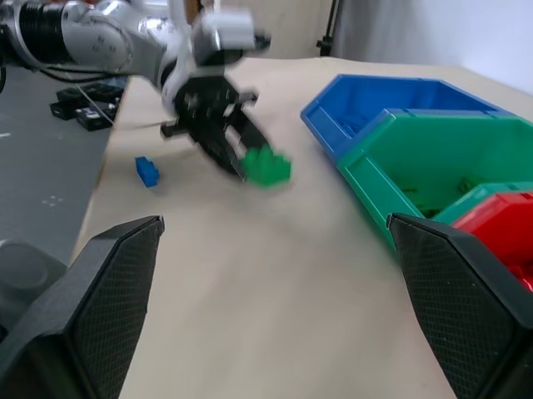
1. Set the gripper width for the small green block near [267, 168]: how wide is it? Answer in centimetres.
Approx. 2.8 cm
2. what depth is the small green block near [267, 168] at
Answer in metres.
Approx. 0.268 m
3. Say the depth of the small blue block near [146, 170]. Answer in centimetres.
Approx. 29.2 cm
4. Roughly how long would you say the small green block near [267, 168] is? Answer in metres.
Approx. 0.040 m
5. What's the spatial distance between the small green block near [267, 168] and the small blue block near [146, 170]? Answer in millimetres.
Approx. 109 mm
